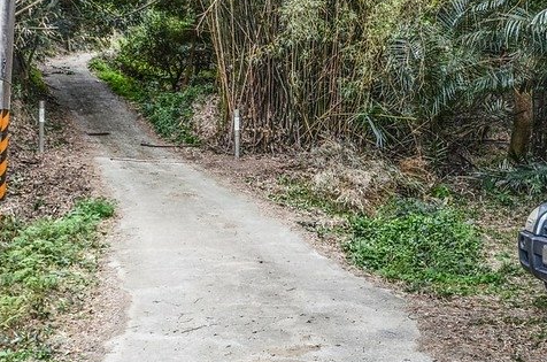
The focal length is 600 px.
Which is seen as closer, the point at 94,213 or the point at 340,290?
the point at 340,290

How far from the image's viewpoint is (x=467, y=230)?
7210 millimetres

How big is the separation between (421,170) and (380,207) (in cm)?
148

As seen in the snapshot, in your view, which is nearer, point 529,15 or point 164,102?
point 529,15

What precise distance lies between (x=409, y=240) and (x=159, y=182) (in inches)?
168

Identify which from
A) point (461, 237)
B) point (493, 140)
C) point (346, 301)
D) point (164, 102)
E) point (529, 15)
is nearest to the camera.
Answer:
point (346, 301)

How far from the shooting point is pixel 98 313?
4.70 meters

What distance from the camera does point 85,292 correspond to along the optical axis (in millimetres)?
5109

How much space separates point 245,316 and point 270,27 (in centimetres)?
680

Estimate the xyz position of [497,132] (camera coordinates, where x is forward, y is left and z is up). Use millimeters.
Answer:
(12113, -4540, 983)

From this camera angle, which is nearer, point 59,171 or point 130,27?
point 59,171

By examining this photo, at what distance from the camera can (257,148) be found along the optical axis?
1115 cm

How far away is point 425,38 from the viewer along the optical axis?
29.5 feet

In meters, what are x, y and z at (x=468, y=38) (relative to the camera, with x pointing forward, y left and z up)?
(9.27, -3.04, 2.22)

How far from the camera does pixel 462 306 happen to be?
4.98 meters

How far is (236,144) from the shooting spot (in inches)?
428

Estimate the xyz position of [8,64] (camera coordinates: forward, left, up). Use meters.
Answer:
(6.54, 2.85, 1.25)

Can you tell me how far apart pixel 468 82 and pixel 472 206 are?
76.2 inches

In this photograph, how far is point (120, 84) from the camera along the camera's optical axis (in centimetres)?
1989

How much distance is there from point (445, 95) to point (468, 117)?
1648 mm

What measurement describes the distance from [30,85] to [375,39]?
388 inches

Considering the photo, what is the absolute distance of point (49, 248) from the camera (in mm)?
5918

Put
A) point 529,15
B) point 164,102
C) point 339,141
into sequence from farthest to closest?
point 164,102 > point 339,141 > point 529,15
